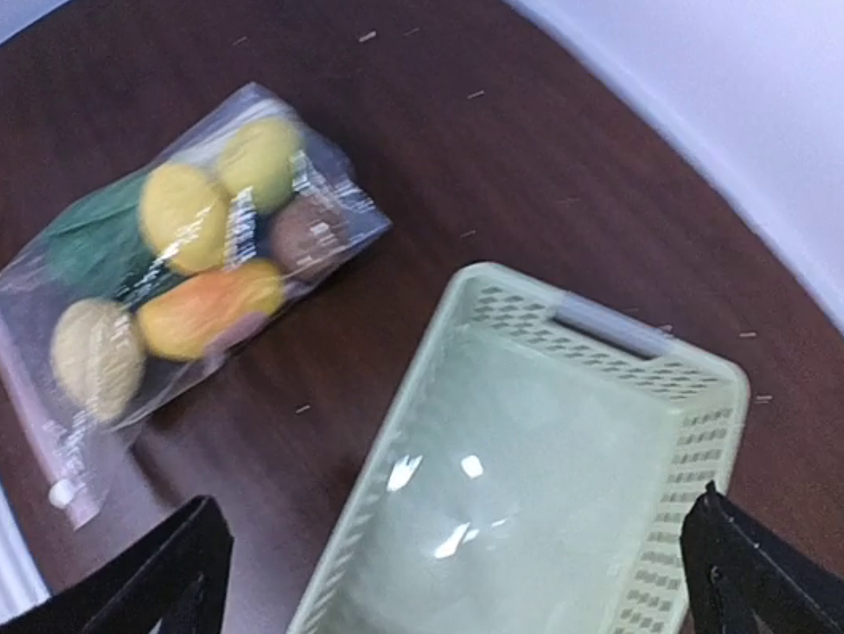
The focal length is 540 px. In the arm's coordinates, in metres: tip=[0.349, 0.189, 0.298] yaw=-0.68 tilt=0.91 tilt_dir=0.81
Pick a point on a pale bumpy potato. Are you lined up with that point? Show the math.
Pale bumpy potato: pixel (99, 356)
Spot straight below the gripper: (413, 521)
Error right in the image ~ -0.216 m
Error up in the image ~ 0.088 m
Image right, in the arm's axes = (cos(yaw), sin(yaw)) = (cos(-0.68), sin(-0.68)) = (0.778, -0.629)
Image up, in the arm's axes = (-sin(yaw), cos(yaw)) = (0.629, 0.778)
Move = error right * image right + error up * image up = -0.216 * (0.778, -0.629) + 0.088 * (0.629, 0.778) = (-0.113, 0.204) m
Target = tip + move = (0.349, 0.189) + (-0.113, 0.204) = (0.236, 0.393) m
Distance to move = sqrt((-0.113)**2 + 0.204**2) = 0.233 m
Lined up (within 0.02 m)? 0.233 >= 0.02, so no
